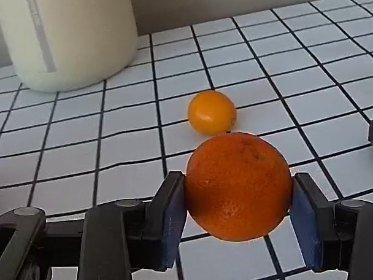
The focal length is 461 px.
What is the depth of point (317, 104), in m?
0.342
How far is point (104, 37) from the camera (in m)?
0.411
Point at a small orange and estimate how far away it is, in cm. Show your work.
Location: (210, 110)
Opposite edges: (187, 113), (236, 113)
Size in pixels = 236 - 187 = 49 px
Real size ~ 3.4 cm
Distance = focal length * real size / size in pixels = 461 * 3.4 / 49 = 32.0 cm
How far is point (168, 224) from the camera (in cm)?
10.8
